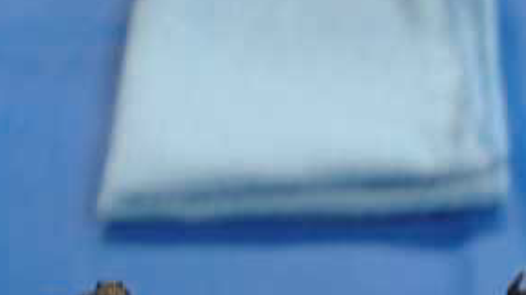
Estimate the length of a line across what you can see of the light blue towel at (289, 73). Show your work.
Physical size ~ 14.7 cm
Edge pixels: (118, 79), (499, 66)
Size in pixels = sqrt((499 - 118)**2 + (79 - 66)**2) = 381 px
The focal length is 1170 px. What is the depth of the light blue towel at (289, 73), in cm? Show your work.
Depth = focal length * physical size / size in pixels = 1170 * 14.7 / 381 = 45.1 cm
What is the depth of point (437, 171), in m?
0.408
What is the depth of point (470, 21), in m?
0.462
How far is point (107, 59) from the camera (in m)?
0.479
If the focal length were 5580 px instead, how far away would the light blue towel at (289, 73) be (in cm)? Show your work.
Depth = focal length * physical size / size in pixels = 5580 * 14.7 / 381 = 215.3 cm
